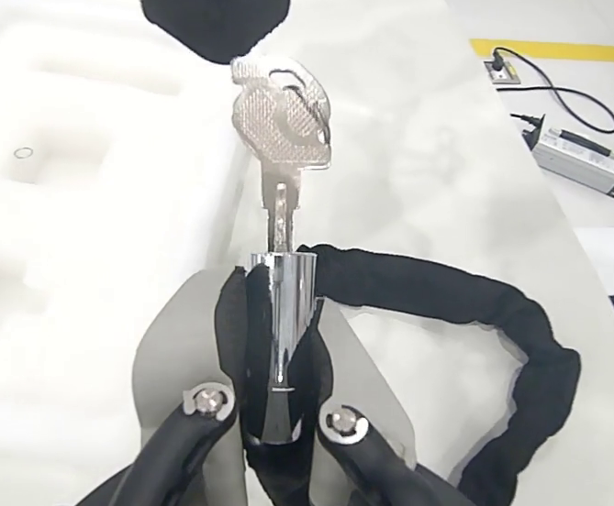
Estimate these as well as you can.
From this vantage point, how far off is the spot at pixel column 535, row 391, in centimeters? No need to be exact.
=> 23 cm.
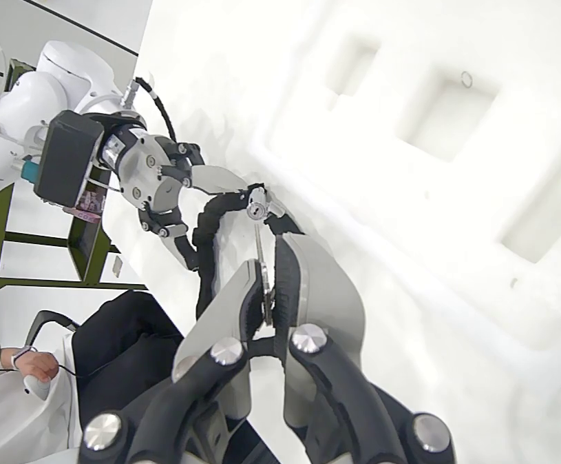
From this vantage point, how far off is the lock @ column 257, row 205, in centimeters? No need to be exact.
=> 34 cm.
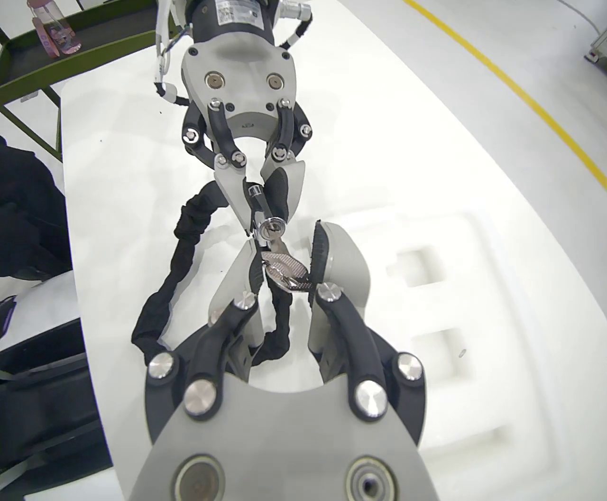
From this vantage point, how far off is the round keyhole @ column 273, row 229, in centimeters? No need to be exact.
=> 15 cm.
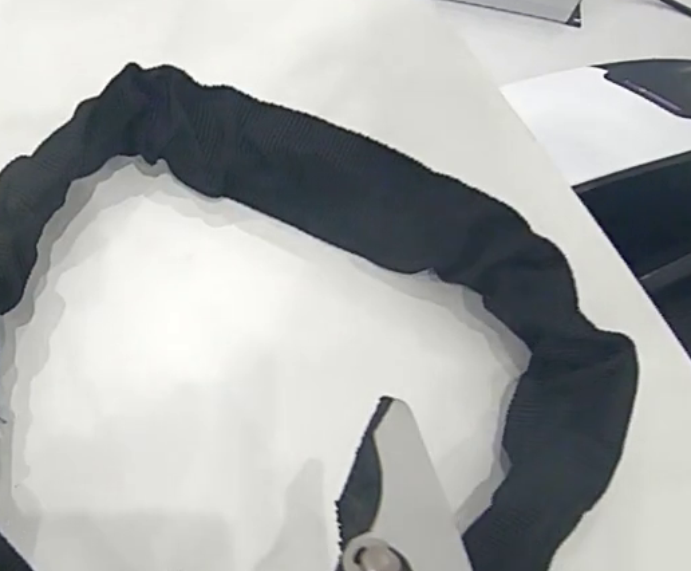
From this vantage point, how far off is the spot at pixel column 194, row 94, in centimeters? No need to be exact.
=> 21 cm.
